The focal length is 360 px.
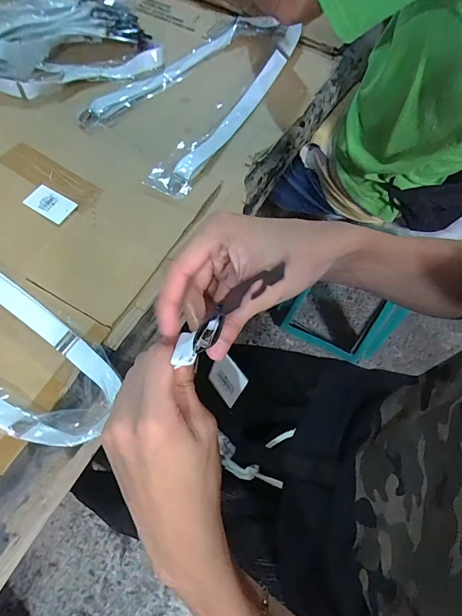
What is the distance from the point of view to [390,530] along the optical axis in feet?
0.986

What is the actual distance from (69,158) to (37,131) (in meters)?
0.075

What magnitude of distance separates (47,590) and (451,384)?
1160 mm

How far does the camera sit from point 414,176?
2.132 feet

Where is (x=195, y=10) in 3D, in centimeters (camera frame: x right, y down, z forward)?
(-6.9, -57.4, 70.0)

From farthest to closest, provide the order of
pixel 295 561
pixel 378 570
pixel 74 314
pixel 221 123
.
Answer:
1. pixel 221 123
2. pixel 74 314
3. pixel 295 561
4. pixel 378 570

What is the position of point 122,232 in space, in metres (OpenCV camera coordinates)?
(-0.146, -0.103, 0.489)

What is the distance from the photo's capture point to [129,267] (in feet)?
1.543

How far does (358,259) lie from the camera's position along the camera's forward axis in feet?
0.883

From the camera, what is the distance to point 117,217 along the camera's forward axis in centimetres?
49.7

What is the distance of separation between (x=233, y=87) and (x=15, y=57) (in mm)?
356

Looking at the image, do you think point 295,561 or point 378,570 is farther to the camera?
point 295,561

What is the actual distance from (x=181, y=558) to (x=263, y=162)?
0.512 m

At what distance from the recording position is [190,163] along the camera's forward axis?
0.535 meters

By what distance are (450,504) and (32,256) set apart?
50.6 centimetres

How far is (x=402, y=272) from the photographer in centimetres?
30.3

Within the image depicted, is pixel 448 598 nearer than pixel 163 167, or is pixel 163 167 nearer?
pixel 448 598

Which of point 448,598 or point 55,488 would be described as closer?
point 448,598

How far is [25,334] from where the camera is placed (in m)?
0.428

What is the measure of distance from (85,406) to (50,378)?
5.7cm

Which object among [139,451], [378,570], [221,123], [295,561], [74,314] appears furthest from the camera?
[221,123]

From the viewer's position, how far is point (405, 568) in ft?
0.892

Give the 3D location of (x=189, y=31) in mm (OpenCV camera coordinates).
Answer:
(-81, -533, 699)
